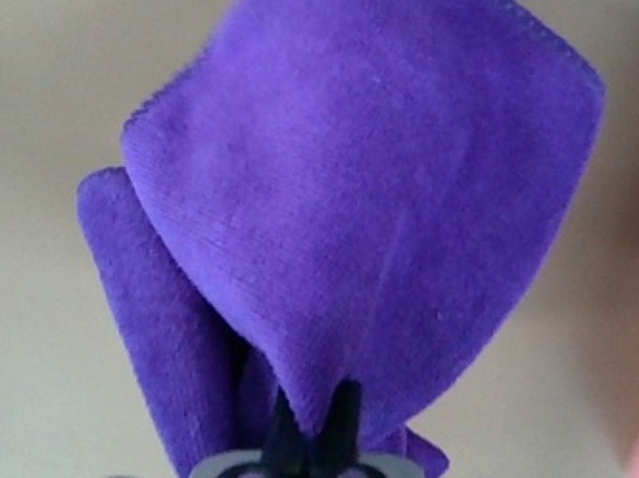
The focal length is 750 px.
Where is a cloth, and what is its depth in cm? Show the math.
Pixel: (336, 204)
Opposite edges: (165, 441), (519, 7)
Span in pixels = √((519 − 165)² + (441 − 7)²) = 560 px
True span ≈ 13.2 cm
Depth = focal length × true span / span in pixels = 750 × 13.2 / 560 = 17.7 cm
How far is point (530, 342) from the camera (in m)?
0.393
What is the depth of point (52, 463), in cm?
43.1
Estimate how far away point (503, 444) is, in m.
0.425
